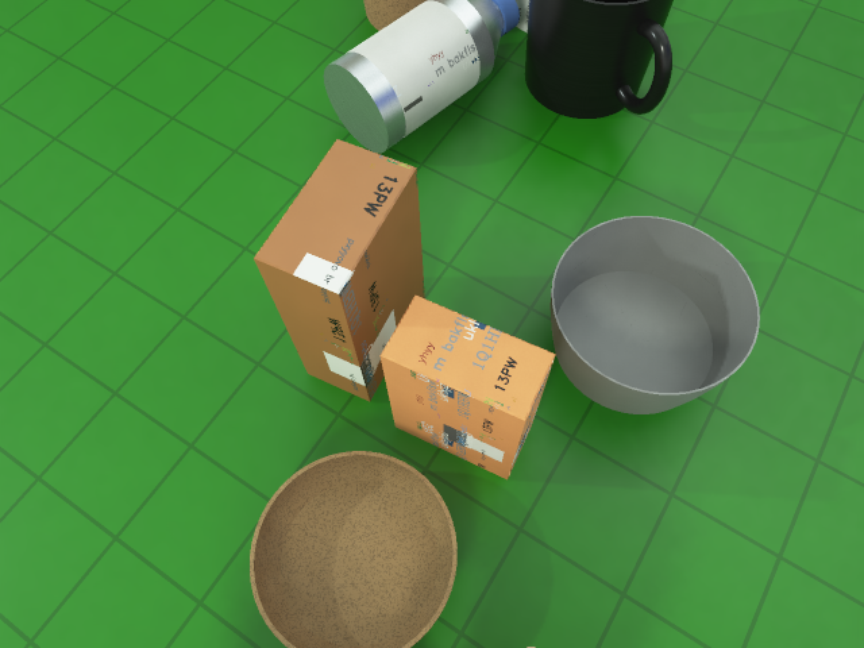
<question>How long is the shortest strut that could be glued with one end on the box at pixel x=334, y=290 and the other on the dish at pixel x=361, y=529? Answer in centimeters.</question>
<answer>3.6</answer>
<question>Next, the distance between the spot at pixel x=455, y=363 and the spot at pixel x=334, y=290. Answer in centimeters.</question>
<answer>5.9</answer>
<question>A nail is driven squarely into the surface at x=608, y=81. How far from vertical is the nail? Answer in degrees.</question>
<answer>87</answer>
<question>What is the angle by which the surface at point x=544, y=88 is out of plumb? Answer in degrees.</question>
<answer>3</answer>
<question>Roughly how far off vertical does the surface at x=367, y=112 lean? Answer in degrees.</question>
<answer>0</answer>
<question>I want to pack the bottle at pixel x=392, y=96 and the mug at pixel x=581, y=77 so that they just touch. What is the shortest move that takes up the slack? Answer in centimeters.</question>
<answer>0.9</answer>
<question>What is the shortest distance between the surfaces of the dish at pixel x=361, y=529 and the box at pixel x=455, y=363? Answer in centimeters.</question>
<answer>2.1</answer>
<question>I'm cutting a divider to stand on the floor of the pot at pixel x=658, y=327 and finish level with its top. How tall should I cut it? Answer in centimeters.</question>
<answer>4.5</answer>
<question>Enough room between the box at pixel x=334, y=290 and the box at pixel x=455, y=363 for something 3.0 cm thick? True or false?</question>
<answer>False.</answer>
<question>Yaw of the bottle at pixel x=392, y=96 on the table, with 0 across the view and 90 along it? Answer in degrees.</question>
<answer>43</answer>
